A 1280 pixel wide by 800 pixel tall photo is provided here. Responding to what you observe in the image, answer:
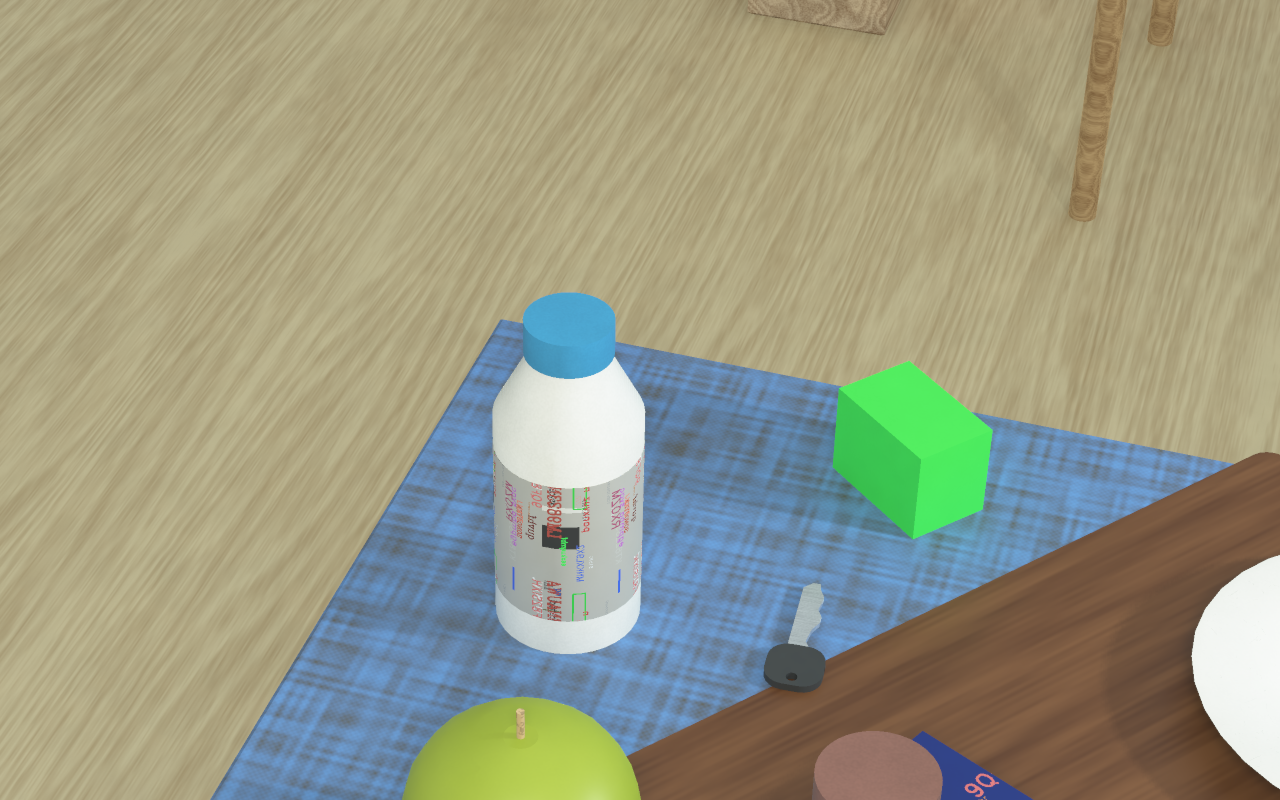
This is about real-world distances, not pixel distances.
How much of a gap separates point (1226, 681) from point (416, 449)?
1.54 meters

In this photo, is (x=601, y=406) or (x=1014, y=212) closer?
(x=601, y=406)

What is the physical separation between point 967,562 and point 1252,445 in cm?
151.8

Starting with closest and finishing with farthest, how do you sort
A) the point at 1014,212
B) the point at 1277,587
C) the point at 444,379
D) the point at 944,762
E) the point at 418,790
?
the point at 418,790
the point at 944,762
the point at 1277,587
the point at 444,379
the point at 1014,212

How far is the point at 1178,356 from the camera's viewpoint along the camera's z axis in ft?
8.29

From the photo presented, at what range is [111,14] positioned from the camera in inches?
118.18

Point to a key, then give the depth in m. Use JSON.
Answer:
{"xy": [797, 649], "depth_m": 0.923}

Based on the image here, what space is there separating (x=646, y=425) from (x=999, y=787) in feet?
0.77

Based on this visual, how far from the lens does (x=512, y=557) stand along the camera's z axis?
907mm

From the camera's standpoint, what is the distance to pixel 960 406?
3.208 feet

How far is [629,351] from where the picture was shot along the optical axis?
1.06 m

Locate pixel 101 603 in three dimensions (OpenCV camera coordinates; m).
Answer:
(-0.445, 0.168, 2.222)

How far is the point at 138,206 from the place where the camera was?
2695mm

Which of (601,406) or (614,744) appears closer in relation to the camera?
(614,744)

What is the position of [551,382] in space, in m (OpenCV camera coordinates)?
(-0.029, -0.006, 0.867)

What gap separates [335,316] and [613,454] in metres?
1.70

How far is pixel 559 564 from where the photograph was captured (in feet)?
2.95

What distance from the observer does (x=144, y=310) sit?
2.55 m
